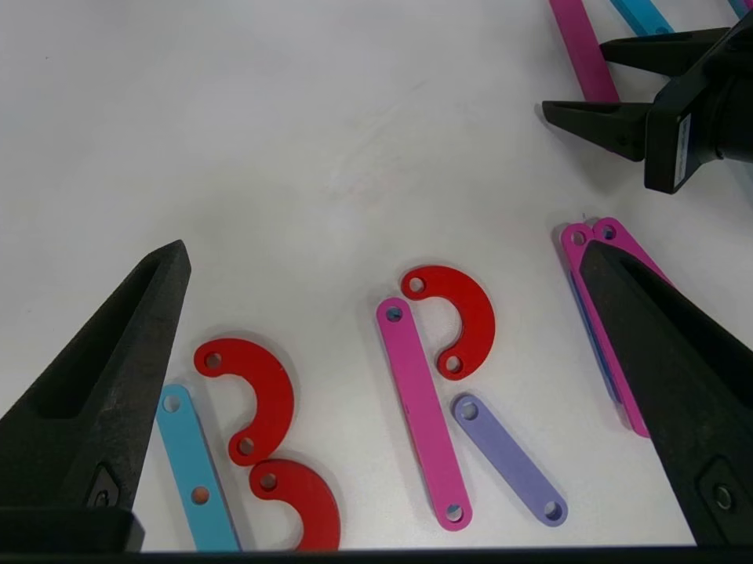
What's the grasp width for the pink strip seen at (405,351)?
approx. 2.1 centimetres

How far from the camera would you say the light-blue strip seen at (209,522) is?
approx. 26.2 centimetres

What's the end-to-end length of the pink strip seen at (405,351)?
approx. 13.1 centimetres

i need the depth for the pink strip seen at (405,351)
approx. 28.6 centimetres

